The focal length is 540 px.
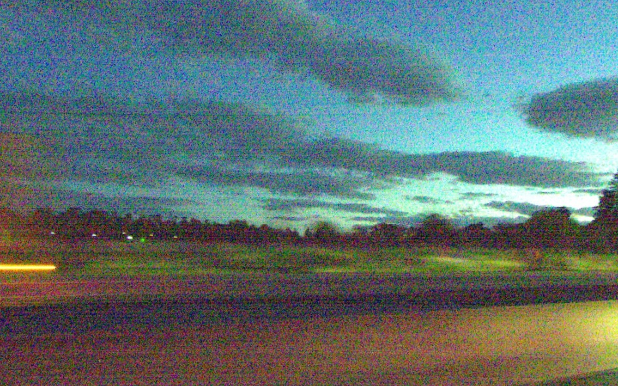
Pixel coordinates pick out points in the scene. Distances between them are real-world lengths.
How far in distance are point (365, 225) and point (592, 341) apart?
39101mm

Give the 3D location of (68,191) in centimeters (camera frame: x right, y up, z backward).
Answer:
(-652, 6, -1398)

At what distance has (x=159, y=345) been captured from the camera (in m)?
3.73

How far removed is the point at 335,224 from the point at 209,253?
56.1ft

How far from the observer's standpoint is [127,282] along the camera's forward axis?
17.9 meters

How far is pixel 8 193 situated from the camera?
13048mm

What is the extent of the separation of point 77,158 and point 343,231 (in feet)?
102

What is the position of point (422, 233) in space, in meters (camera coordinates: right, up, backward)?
(9.94, -3.61, -49.48)

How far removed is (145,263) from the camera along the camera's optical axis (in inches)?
955

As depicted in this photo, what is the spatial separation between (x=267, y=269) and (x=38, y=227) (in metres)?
14.7

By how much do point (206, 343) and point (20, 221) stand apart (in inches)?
452

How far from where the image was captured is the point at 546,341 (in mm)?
6505

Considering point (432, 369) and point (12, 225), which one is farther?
point (12, 225)

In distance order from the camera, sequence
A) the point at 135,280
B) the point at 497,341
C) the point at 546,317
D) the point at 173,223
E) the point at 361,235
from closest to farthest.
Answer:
the point at 497,341 → the point at 546,317 → the point at 135,280 → the point at 173,223 → the point at 361,235

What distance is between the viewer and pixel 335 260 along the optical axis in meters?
31.4

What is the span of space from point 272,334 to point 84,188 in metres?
11.6

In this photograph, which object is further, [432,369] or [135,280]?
[135,280]

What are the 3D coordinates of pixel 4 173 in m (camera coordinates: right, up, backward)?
(-7.80, 0.49, -13.06)

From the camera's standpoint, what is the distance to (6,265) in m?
14.1

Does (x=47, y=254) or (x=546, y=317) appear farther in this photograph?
(x=47, y=254)

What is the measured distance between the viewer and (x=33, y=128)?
44.7 ft

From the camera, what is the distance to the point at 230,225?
39.0 m

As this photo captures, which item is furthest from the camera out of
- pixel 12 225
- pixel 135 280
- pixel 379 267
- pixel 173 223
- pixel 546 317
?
pixel 173 223
